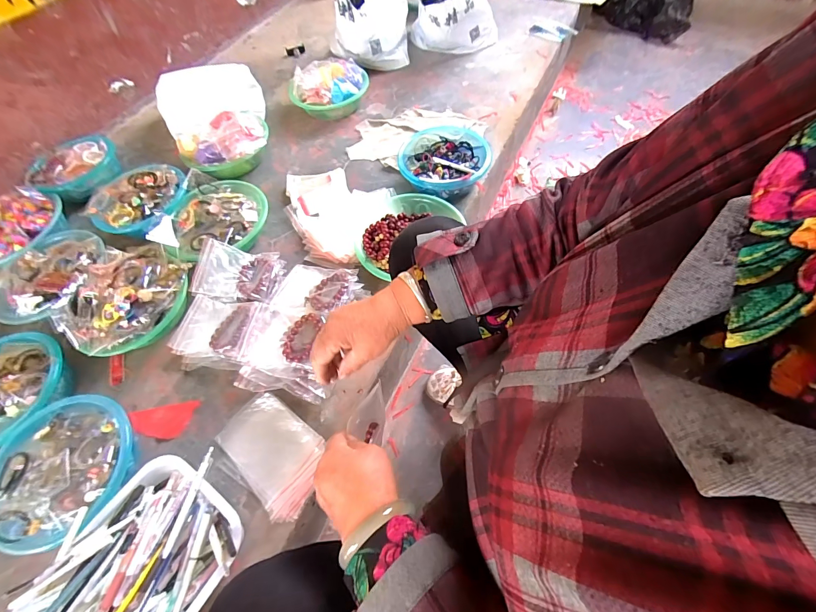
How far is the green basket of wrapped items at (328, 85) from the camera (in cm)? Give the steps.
Edge pixels: (288, 88), (368, 88)
Actual size ≈ 24.4 cm
Size in pixels = 368 − 288 = 80 px
Focal length ≈ 350 px
Depth = focal length × actual size ÷ size in pixels = 350 × 24.4 ÷ 80 = 106.8 cm
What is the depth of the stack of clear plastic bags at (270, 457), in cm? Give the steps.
Edge pixels: (227, 422), (311, 494)
Actual size ≈ 19.1 cm
Size in pixels = √((311 − 227)² + (494 − 422)²) = 111 px
Depth = focal length × actual size ÷ size in pixels = 350 × 19.1 ÷ 111 = 60.2 cm
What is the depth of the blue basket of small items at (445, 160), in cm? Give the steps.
Edge pixels: (396, 161), (492, 161)
Actual size ≈ 24.7 cm
Size in pixels = 492 − 396 = 96 px
Depth = focal length × actual size ÷ size in pixels = 350 × 24.7 ÷ 96 = 90.1 cm
